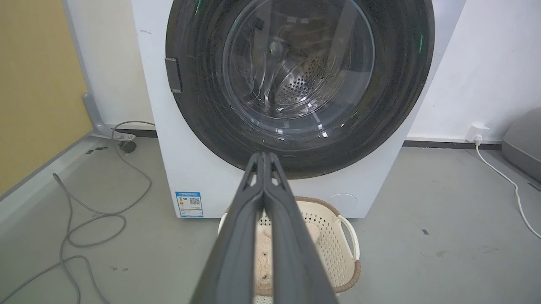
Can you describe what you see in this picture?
A white front-loading washing machine with a dark round door stands on a grey floor, with a cream basket in front of it, cables to either side, and my gripper in the foreground.
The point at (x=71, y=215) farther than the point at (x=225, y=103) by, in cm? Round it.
approximately 20 centimeters
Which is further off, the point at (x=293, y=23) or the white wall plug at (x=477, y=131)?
the white wall plug at (x=477, y=131)
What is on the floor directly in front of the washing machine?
A cream-coloured basket
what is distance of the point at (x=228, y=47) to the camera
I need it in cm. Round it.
approximately 40 centimeters
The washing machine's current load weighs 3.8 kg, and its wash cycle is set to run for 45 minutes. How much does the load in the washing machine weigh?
The load weighs 3.8 kg.
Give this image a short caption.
Gripper facing a front-loading washing machine
